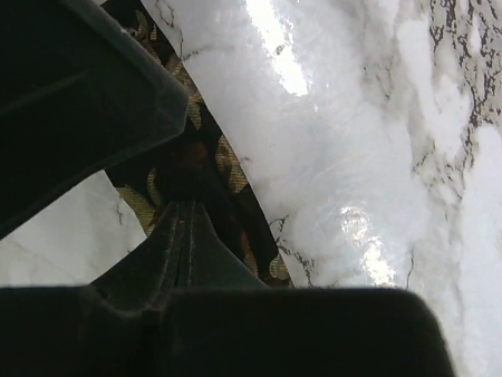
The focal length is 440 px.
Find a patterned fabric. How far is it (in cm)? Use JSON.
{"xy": [193, 167], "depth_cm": 14.5}
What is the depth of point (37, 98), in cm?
7.3
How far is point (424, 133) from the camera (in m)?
0.14
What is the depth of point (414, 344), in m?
0.03
